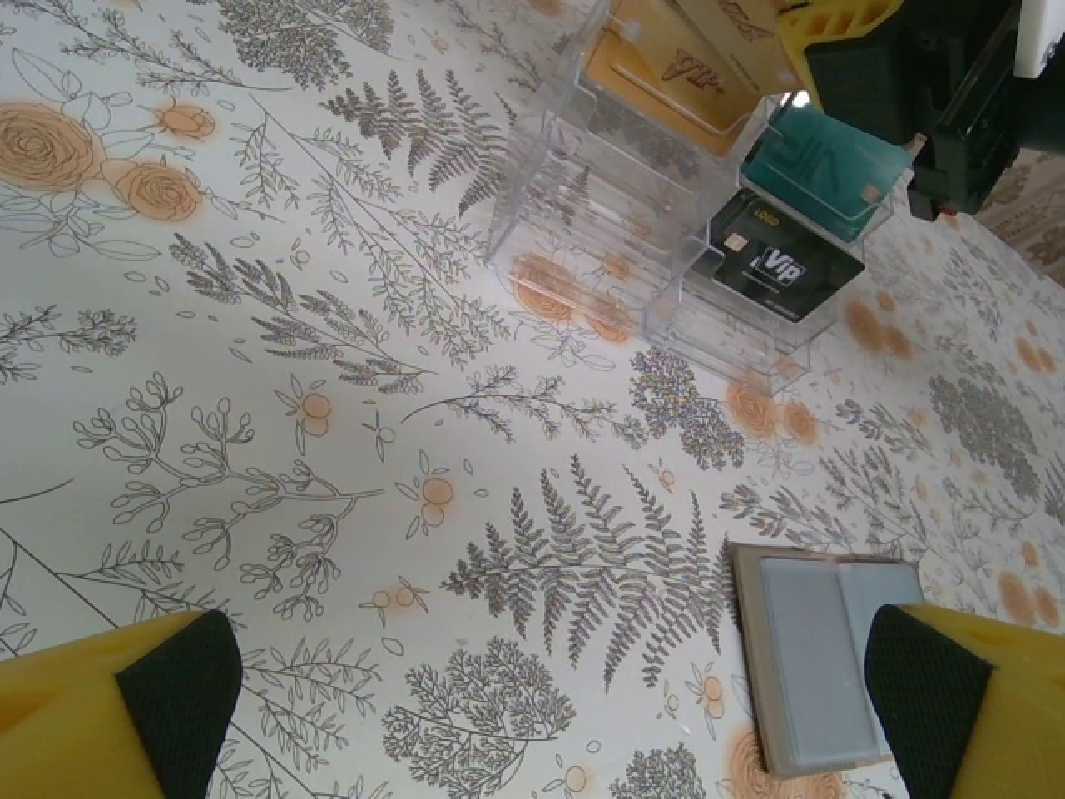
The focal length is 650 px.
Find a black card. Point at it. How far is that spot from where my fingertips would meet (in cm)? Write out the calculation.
Where the fingertips would meet: at (550, 638), depth ≈ 9.4 cm
Black card: at (777, 265), depth ≈ 35.5 cm
Forward = object depth - fingertip depth = 35.5 - 9.4 = 26.1 cm
Right of the fingertips ≈ 13.0 cm
Down from the fingertips ≈ -10.8 cm
Distance = √(forward² + right² + down²) = √(26.1² + 13.0² + (-10.8)²) = 31.1 cm
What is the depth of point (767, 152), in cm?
33.4
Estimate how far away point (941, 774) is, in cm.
7.7
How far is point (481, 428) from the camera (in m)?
0.284
